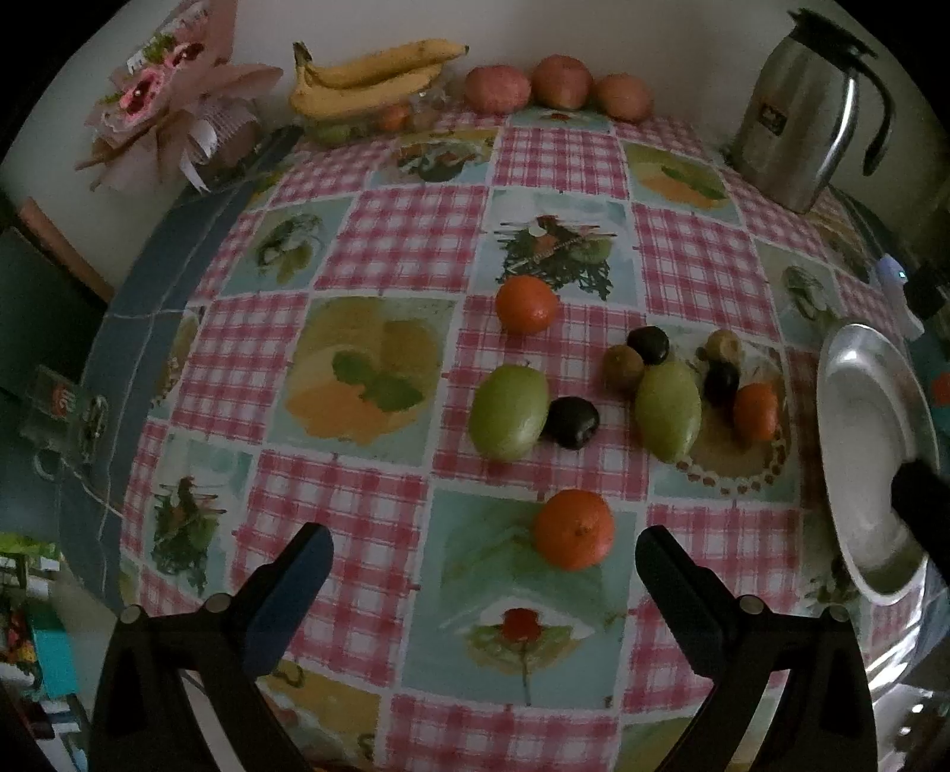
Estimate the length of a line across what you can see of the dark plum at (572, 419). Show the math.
Physical span ≈ 2.9 cm
Edge pixels: (564, 448), (579, 397)
Span in pixels = √((579 − 564)² + (448 − 397)²) = 53 px
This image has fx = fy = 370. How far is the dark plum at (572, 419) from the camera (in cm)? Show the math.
Depth = focal length × physical span ÷ span in pixels = 370 × 2.9 ÷ 53 = 20.2 cm
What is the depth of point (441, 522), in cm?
19.6
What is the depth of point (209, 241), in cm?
30.9
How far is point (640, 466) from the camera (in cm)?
19.7
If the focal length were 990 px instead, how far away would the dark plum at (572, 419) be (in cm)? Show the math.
Depth = focal length × physical span ÷ span in pixels = 990 × 2.9 ÷ 53 = 54.2 cm
